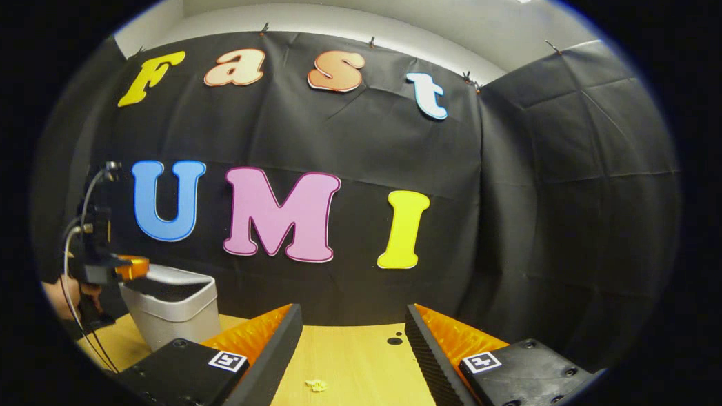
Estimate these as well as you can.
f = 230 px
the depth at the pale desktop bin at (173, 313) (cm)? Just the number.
22.7
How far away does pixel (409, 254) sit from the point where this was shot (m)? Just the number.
0.730
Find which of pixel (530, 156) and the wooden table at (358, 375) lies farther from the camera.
pixel (530, 156)
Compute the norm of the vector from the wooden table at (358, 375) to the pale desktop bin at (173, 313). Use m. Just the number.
0.512
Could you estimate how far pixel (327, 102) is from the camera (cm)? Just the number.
67.6
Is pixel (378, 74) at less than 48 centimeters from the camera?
No.
